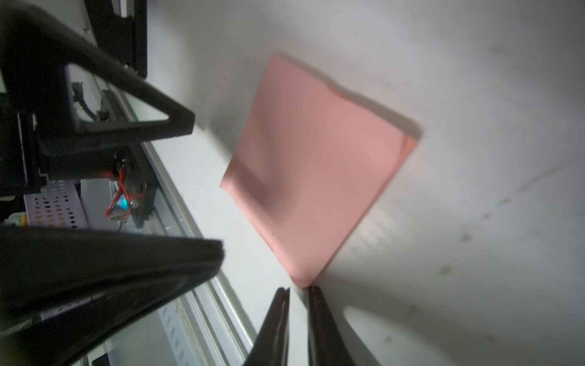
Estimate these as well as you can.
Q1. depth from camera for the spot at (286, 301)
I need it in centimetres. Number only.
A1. 8.6

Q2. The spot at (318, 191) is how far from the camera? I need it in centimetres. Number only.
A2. 8.4

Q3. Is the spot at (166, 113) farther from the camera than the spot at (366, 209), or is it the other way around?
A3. spot at (166, 113)

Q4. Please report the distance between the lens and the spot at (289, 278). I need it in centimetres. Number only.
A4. 10.3

